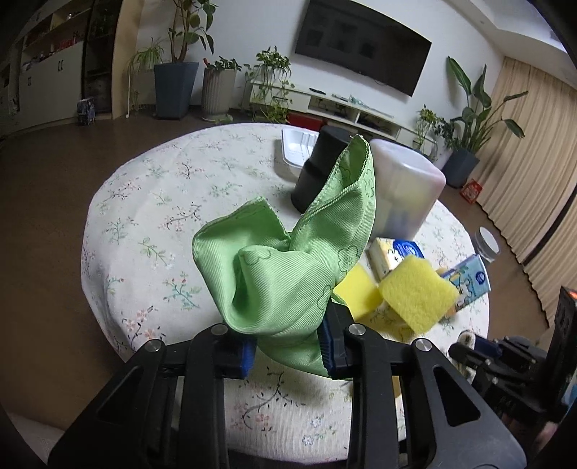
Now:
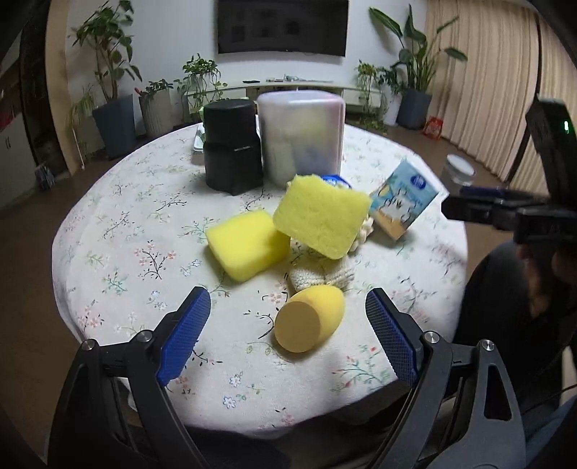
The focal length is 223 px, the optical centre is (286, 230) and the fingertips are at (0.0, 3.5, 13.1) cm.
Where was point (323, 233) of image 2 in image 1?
[418, 312]
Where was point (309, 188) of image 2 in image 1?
[420, 270]
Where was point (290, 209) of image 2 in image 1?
[400, 283]
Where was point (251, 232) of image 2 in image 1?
[355, 288]
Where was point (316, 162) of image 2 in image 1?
[403, 227]
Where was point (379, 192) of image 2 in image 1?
[450, 276]
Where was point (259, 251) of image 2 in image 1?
[360, 309]
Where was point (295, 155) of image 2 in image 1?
[391, 215]
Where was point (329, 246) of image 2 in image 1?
[419, 323]
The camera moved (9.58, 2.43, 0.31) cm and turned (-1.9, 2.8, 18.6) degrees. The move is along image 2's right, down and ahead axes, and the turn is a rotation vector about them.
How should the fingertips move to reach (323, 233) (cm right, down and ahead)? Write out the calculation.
Match in image 1: (418, 312)
Lens distortion: too large to triangulate
Depth by eye ≈ 16.5 cm
Right of the camera = (x − centre x) × depth / focal length = (323 − 286) × 16.5 / 223 = 2.7 cm
Down from the camera = (y − centre y) × depth / focal length = (233 − 230) × 16.5 / 223 = 0.2 cm
Offset = (right, down, depth) − fingertips = (2.7, 0.2, 16.5) − (0.0, 3.5, 13.1) = (2.7, -3.3, 3.4) cm
If I closed now, would that point be between the fingertips? no
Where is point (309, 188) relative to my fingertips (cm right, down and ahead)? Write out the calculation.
Match in image 1: (420, 270)
Lens distortion: too large to triangulate
Depth by eye ≈ 17.2 cm
Right of the camera = (x − centre x) × depth / focal length = (309 − 286) × 17.2 / 223 = 1.8 cm
Down from the camera = (y − centre y) × depth / focal length = (188 − 230) × 17.2 / 223 = -3.2 cm
Offset = (right, down, depth) − fingertips = (1.8, -3.2, 17.2) − (0.0, 3.5, 13.1) = (1.8, -6.7, 4.1) cm
If I closed now, would that point be between the fingertips? no
